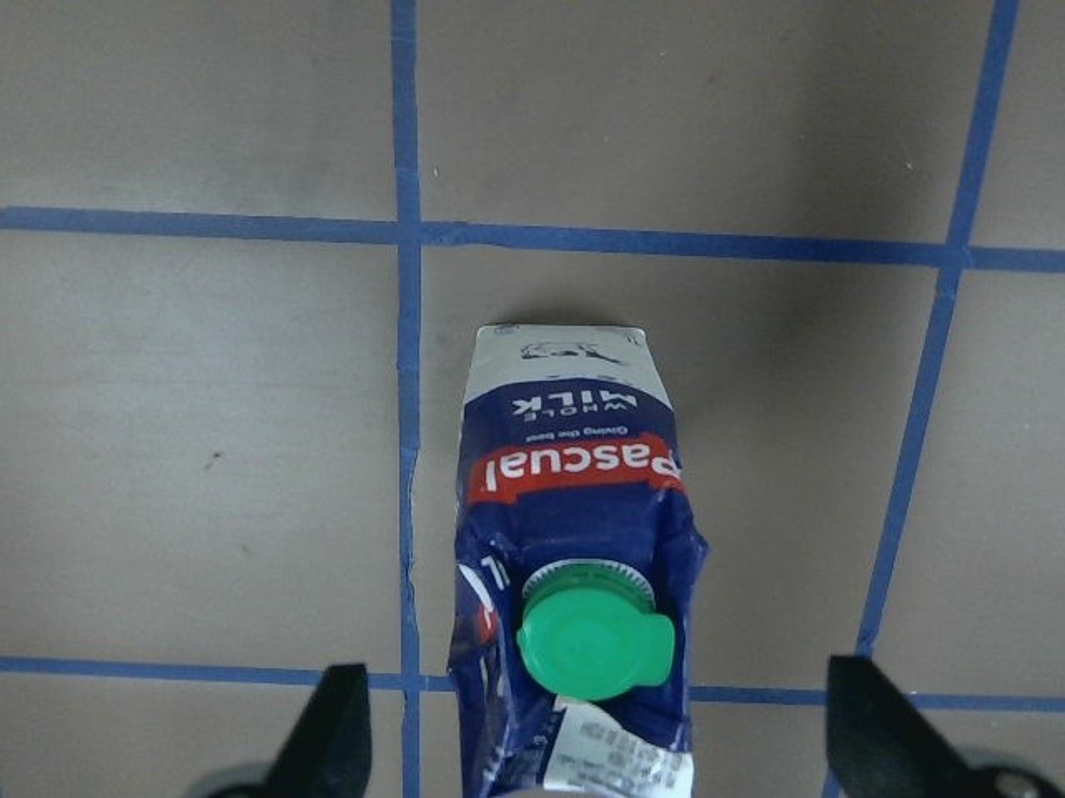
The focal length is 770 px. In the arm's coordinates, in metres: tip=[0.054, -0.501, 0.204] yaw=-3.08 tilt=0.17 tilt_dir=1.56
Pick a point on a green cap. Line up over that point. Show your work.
Green cap: at (594, 645)
Where the gripper would land: (588, 633)
Offset right in the picture ≈ 0.001 m
Offset up in the picture ≈ -0.003 m
Picture right, in the arm's axes = (cos(yaw), sin(yaw)) = (cos(-3.08), sin(-3.08)) = (-0.998, -0.062)
Picture up, in the arm's axes = (-sin(yaw), cos(yaw)) = (0.062, -0.998)
Move = offset right × picture right + offset up × picture up = 0.001 × (-0.998, -0.062) + (-0.003) × (0.062, -0.998) = (-0.001, 0.003) m
Goal = tip + move = (0.054, -0.501) + (-0.001, 0.003) = (0.053, -0.498) m
Distance to move = √((-0.001)² + 0.003²) = 0.003 m
Lined up before the move (within 0.02 m)? 0.003 < 0.02, so yes
